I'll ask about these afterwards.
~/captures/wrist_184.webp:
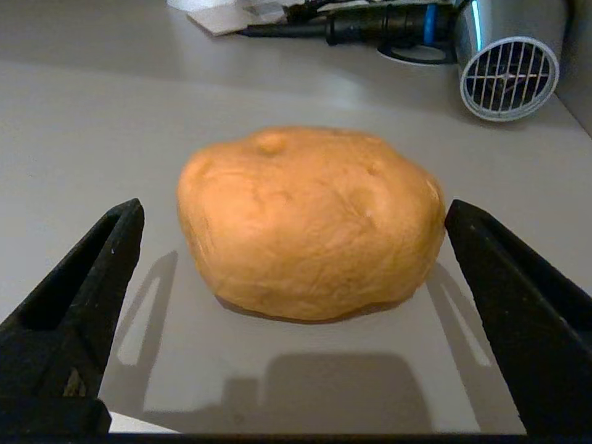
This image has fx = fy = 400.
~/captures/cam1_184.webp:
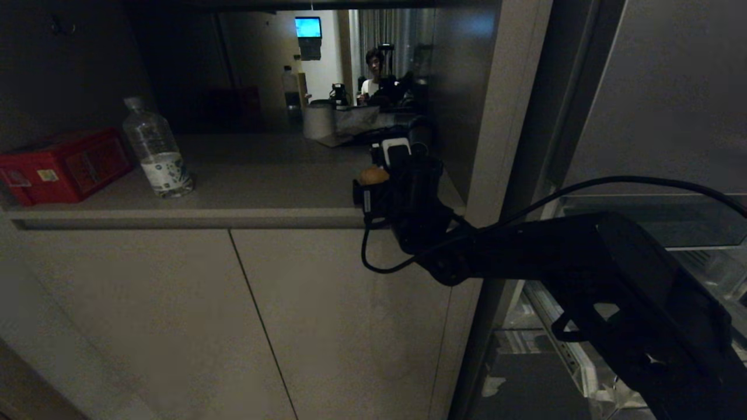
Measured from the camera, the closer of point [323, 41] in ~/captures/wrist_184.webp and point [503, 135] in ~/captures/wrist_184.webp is point [503, 135] in ~/captures/wrist_184.webp.
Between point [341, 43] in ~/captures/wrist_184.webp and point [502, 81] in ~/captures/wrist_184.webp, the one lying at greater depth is point [341, 43] in ~/captures/wrist_184.webp.
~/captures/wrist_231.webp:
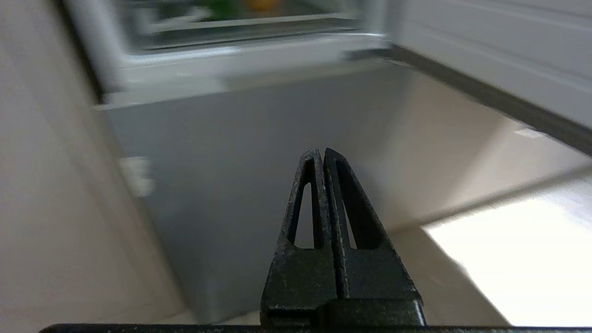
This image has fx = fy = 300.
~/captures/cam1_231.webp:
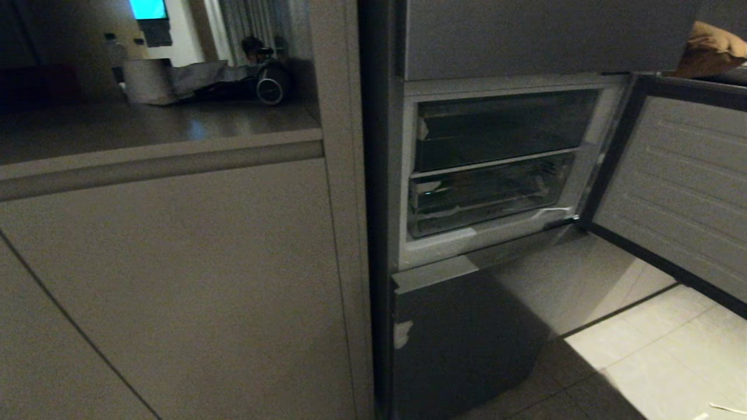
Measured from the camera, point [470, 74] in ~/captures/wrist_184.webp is 11.3 in away.
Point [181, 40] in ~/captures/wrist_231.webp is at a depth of 20.9 in.
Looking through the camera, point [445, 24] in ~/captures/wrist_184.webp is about 13.7 in away.
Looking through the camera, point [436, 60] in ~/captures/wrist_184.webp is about 14.4 in away.
